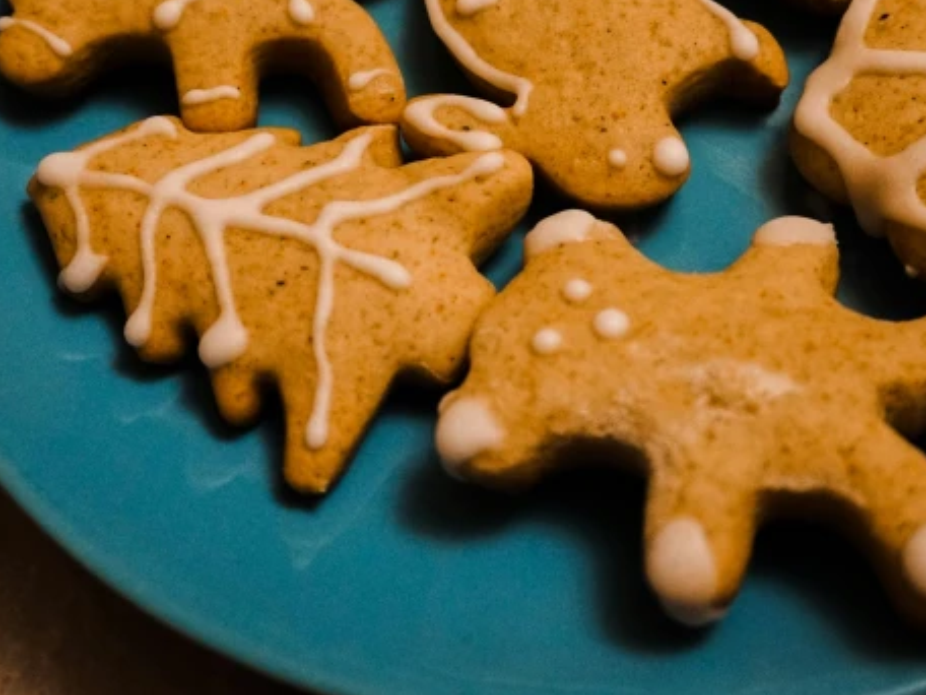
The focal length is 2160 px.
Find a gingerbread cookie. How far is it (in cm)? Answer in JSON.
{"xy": [287, 265], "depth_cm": 34.6}
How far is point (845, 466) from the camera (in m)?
0.320
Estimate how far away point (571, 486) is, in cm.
33.9
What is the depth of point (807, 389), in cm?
32.6
